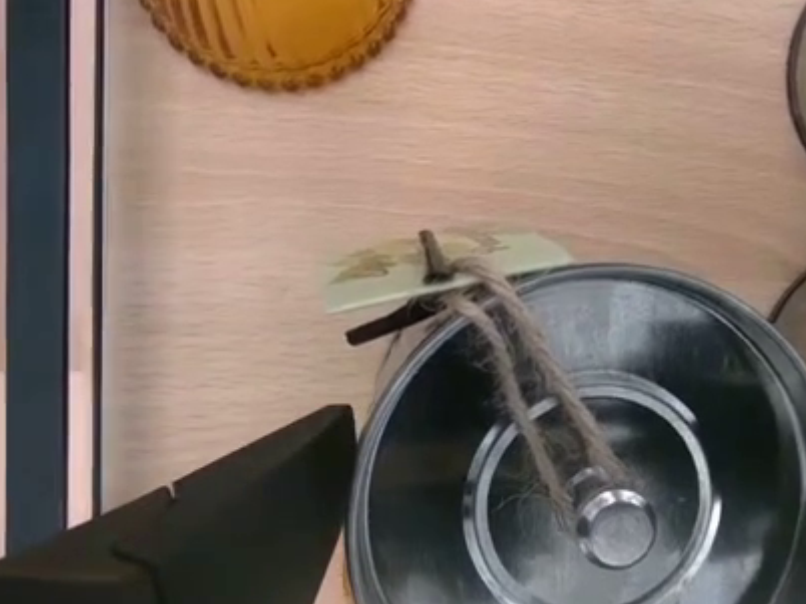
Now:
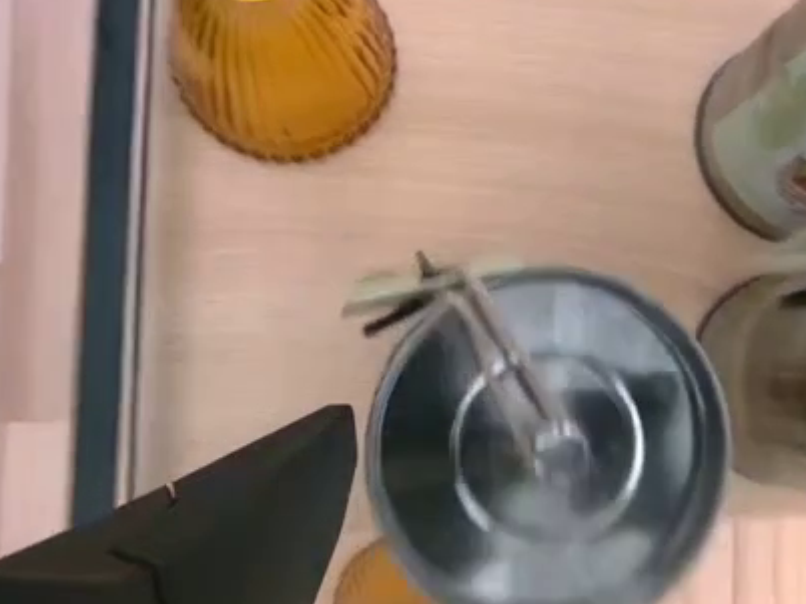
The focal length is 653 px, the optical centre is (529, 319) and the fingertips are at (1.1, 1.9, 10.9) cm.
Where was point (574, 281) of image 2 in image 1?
[640, 282]
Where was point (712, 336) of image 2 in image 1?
[789, 322]
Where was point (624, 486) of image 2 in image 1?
[692, 558]
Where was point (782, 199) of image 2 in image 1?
out of view
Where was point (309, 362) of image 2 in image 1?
[301, 338]
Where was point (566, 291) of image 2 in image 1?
[627, 294]
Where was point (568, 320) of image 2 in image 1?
[628, 333]
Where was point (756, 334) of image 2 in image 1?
out of view
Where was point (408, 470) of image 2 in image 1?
[402, 527]
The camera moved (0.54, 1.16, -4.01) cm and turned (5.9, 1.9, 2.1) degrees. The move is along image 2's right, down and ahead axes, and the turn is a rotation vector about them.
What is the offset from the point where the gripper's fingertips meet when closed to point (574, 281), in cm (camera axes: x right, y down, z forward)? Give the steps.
Match in image 1: (640, 282)
Lens distortion: small
Corrected for the turn = (640, 282) rotated by (-5.9, -1.9, -2.1) degrees = (618, 346)
Parallax in y = 346 - 281 = 65 px
Pixels from centre = 346 - 319 = 27 px
Depth = (focal length × move down - pixels from centre × move ahead) / parallax = (653 × 1.16 - 27 × (-4.01)) / 65 = (757.48 - (-108.27)) / 65 = 865.75 / 65 = 13.3 cm
Right of the camera = (x - centre x) × depth / focal length = (574 - 529) × 13.3 / 653 = 0.9 cm
Down from the camera = (y - centre y) × depth / focal length = (281 - 319) × 13.3 / 653 = -0.8 cm
Offset = (right, down, depth) - fingertips = (0.9, -0.8, 13.3) - (1.1, 1.9, 10.9) = (-0.2, -2.7, 2.4) cm
Between the fingers? no
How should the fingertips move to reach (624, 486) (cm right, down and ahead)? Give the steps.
Match in image 1: (692, 558)
Lens distortion: small
Corrected for the turn = (692, 558) rotated by (-5.9, -1.9, -2.1) degrees = (686, 629)
Parallax in y = 629 - 486 = 143 px
Pixels from centre = 629 - 319 = 310 px
Depth = (focal length × move down - pixels from centre × move ahead) / parallax = (653 × 1.16 - 310 × (-4.01)) / 143 = (757.48 - (-1243.1)) / 143 = 2000.58 / 143 = 14.0 cm
Right of the camera = (x - centre x) × depth / focal length = (624 - 529) × 14.0 / 653 = 2.0 cm
Down from the camera = (y - centre y) × depth / focal length = (486 - 319) × 14.0 / 653 = 3.6 cm
Offset = (right, down, depth) - fingertips = (2.0, 3.6, 14.0) - (1.1, 1.9, 10.9) = (0.9, 1.7, 3.1) cm
Between the fingers? no
